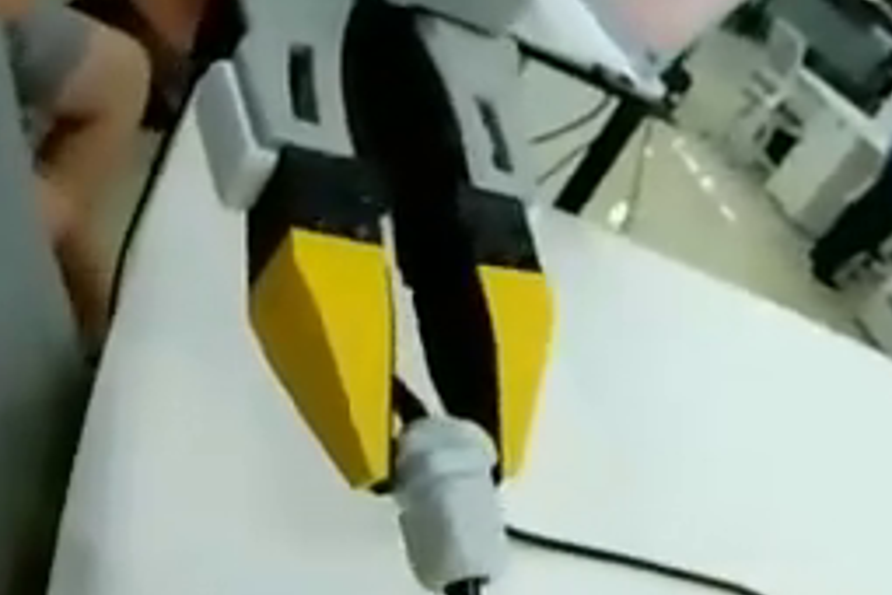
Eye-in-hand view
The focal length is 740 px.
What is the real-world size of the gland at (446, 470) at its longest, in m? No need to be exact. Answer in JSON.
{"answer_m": 0.03}

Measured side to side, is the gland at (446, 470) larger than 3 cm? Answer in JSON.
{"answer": false}

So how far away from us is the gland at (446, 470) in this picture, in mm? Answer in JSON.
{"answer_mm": 134}

